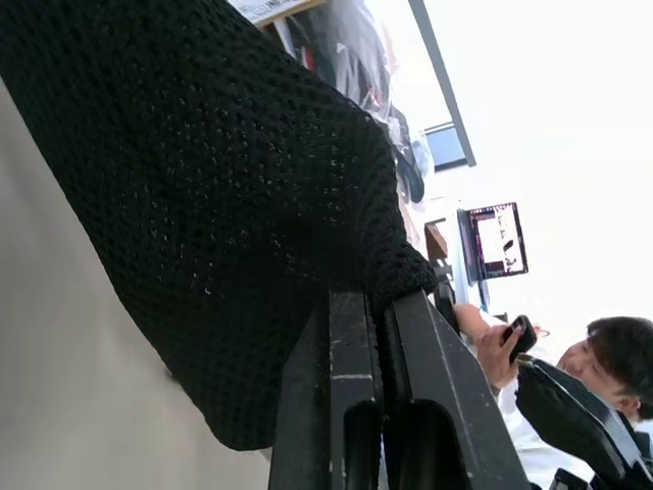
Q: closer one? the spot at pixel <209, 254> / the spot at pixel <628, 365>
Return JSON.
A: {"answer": "spot at pixel <209, 254>"}
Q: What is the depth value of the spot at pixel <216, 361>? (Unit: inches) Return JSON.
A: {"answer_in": 4.3}
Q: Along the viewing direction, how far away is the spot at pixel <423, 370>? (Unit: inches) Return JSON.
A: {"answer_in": 2.5}
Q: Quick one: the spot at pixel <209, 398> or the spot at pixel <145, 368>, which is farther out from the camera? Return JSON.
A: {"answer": "spot at pixel <145, 368>"}
